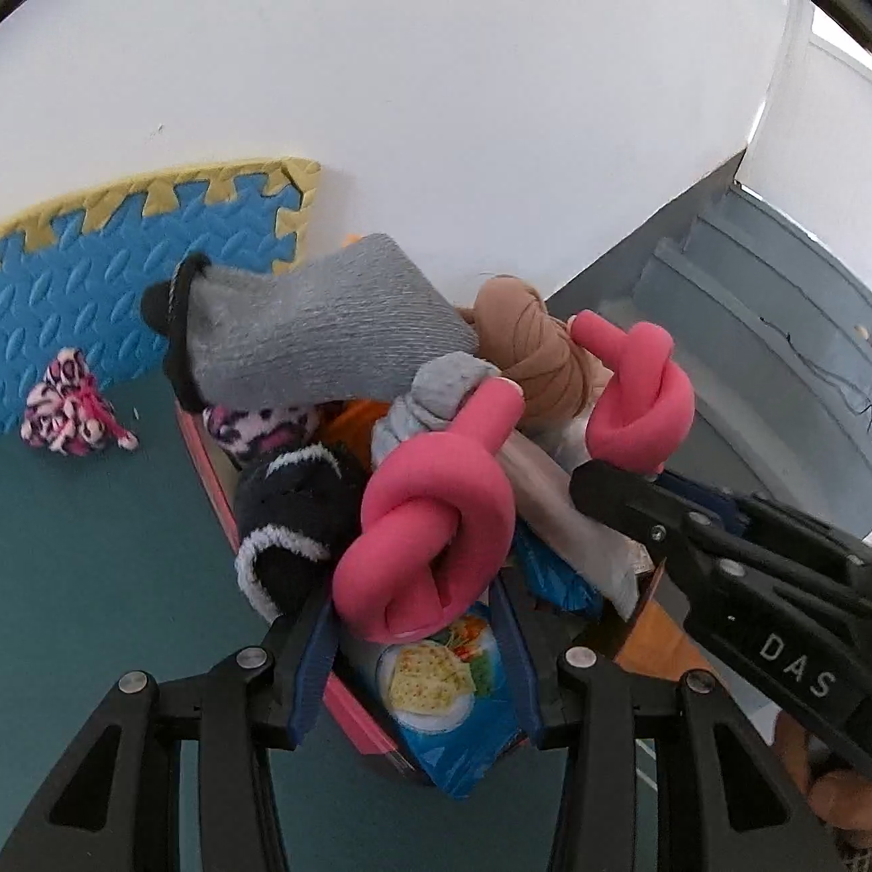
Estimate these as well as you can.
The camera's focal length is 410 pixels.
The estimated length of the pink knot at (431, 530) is 7.8 centimeters.
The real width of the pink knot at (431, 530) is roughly 3.8 centimeters.
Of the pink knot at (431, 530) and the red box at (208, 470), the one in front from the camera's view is the pink knot.
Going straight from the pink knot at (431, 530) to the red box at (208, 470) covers 10.7 centimeters.
